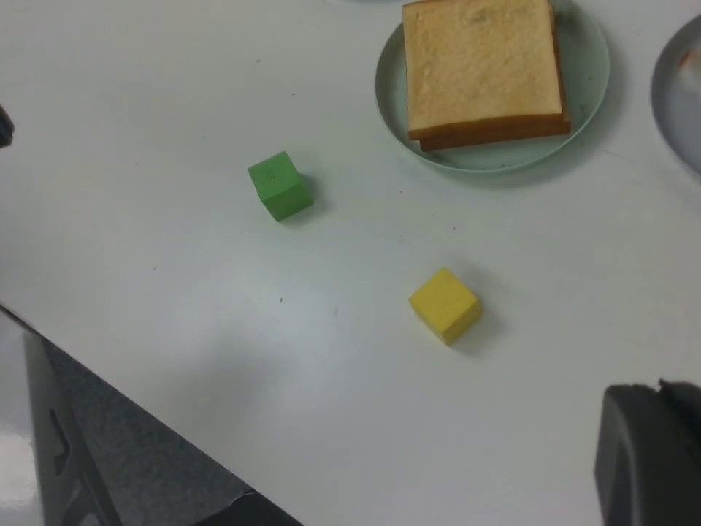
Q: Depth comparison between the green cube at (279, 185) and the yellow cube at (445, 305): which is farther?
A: the green cube
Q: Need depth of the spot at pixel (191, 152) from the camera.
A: around 0.600 m
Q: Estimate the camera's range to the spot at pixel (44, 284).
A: around 0.580 m
